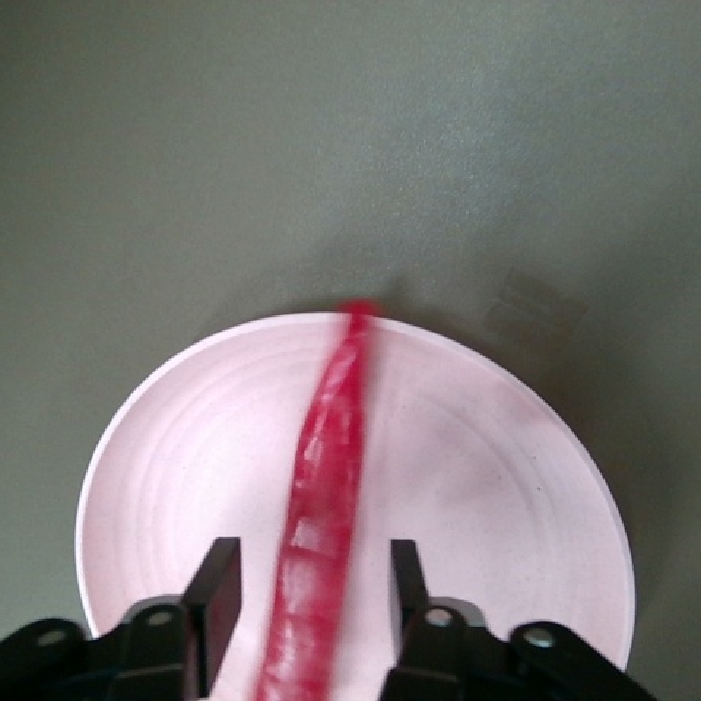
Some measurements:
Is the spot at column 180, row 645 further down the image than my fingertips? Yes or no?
yes

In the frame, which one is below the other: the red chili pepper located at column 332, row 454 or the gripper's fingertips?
the gripper's fingertips

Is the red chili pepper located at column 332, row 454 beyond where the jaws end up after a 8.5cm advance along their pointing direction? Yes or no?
no

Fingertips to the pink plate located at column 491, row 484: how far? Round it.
7cm

